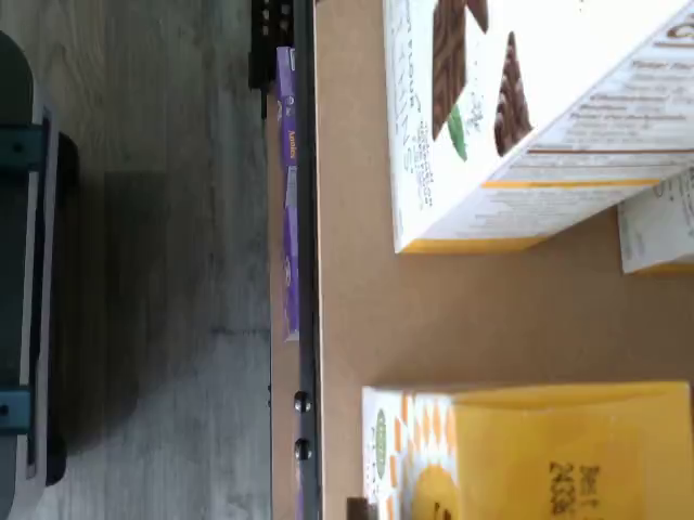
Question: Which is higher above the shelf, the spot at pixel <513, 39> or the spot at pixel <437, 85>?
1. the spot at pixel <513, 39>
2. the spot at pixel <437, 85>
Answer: 1

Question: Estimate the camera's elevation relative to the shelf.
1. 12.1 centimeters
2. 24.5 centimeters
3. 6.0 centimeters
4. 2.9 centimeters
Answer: 2

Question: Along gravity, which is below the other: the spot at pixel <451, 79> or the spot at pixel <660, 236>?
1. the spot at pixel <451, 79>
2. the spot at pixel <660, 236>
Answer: 2

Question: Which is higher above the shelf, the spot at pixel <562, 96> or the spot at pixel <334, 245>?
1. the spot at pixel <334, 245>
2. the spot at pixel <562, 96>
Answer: 2

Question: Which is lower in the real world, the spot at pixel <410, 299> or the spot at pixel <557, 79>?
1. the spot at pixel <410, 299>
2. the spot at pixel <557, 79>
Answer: 1

